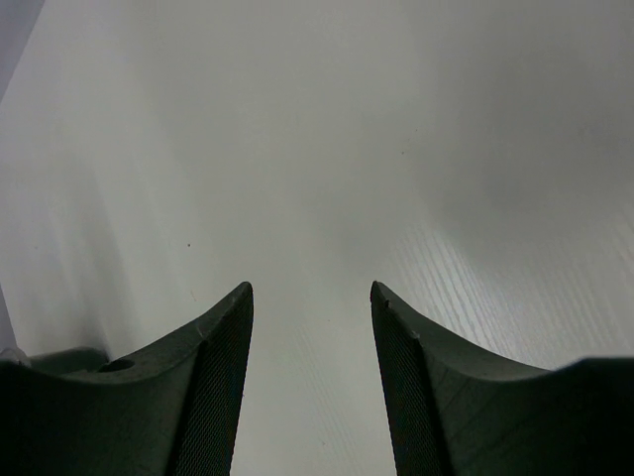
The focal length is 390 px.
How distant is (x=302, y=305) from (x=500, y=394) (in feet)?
0.765

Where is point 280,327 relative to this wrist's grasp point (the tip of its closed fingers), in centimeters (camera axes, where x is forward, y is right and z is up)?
(14.0, -2.4, -4.5)

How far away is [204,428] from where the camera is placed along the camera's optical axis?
8.5 centimetres

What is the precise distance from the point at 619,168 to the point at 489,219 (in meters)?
0.056

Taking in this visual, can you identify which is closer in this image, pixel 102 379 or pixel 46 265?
pixel 102 379

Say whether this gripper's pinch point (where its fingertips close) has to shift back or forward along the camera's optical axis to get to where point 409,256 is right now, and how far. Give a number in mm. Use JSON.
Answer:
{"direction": "forward", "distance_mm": 75}

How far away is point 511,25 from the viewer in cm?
18.2

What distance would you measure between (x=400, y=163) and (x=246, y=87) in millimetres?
135

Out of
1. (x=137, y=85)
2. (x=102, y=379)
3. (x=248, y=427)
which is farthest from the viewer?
(x=137, y=85)

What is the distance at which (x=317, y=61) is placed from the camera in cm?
24.5

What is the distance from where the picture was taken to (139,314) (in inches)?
16.03

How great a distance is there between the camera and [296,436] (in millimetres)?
293

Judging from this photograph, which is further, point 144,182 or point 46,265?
point 46,265

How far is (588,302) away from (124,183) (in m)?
0.398

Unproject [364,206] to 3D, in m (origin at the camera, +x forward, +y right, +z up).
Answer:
(0.237, 0.030, 0.020)

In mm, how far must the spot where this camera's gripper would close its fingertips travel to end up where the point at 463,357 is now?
76

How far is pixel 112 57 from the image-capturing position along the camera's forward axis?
15.05 inches

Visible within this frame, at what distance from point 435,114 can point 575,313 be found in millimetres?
120

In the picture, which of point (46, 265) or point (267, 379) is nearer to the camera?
point (267, 379)

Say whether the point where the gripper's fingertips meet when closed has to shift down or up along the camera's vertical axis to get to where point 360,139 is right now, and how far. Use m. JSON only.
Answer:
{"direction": "up", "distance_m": 0.081}

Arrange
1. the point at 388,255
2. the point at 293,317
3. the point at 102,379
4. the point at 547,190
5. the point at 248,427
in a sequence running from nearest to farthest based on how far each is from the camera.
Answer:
the point at 102,379 → the point at 547,190 → the point at 388,255 → the point at 293,317 → the point at 248,427

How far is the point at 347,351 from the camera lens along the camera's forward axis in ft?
0.842

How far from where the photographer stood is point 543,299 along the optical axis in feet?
0.610

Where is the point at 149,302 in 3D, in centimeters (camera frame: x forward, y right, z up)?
(39.3, -16.9, -6.5)

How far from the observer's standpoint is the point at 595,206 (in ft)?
0.558

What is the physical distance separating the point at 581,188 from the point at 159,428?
0.190 metres

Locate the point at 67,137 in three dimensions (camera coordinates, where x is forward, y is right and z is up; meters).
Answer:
(0.456, -0.295, 0.121)
